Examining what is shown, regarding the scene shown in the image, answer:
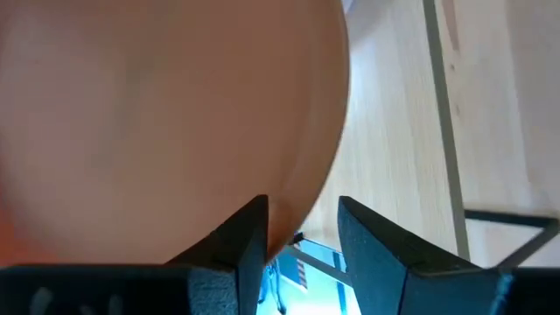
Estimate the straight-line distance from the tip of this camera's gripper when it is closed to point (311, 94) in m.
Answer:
0.046

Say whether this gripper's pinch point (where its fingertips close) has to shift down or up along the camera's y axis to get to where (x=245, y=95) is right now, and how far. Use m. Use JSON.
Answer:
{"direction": "up", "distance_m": 0.047}

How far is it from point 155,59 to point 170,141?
0.125ft

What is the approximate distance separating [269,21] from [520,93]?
0.264m

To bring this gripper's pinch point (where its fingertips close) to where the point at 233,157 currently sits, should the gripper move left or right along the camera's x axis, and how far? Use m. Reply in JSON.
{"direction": "left", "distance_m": 0.032}

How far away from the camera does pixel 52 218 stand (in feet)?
0.444

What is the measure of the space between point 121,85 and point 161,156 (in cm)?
3.8

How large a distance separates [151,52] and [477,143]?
1.032ft

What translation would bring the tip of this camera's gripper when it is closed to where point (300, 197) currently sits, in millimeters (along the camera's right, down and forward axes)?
(-3, -4, 5)

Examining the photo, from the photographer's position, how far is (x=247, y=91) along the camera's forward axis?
4.85 inches

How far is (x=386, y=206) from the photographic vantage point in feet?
0.746

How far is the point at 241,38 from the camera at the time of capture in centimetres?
12.0

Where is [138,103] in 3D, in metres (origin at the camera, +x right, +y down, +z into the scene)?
(-0.068, -0.027, 0.134)

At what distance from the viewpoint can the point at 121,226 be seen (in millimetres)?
136

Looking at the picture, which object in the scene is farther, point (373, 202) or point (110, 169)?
point (373, 202)

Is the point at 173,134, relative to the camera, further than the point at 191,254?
Yes

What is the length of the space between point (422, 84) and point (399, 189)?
7.7 centimetres

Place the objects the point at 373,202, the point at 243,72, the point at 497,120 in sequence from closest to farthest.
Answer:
the point at 243,72
the point at 373,202
the point at 497,120

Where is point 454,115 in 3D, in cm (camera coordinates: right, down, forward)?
(19.1, -4.9, 31.2)

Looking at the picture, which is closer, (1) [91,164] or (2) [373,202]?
(1) [91,164]

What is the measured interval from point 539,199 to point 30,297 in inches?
13.63

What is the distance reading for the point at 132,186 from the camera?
0.450ft

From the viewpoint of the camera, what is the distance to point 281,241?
0.356 ft

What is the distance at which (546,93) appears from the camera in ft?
0.792

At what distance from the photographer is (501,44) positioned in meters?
0.264

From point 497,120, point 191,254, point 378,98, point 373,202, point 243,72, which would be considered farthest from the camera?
point 497,120

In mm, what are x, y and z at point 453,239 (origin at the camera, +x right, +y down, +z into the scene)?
(111, 51, 182)
